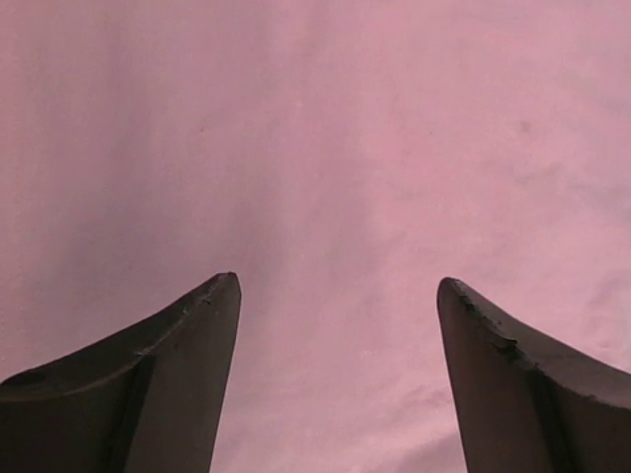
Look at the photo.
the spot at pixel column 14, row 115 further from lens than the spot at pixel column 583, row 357 yes
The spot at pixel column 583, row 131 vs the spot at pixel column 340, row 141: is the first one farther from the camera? yes
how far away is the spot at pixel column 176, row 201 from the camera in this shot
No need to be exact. 204 mm
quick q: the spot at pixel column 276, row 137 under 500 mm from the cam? yes
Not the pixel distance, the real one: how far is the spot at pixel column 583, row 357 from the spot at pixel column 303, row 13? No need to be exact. 188 mm
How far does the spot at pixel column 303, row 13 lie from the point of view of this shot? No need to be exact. 225 mm
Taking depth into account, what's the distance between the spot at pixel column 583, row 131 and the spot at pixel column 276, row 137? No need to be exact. 198 mm
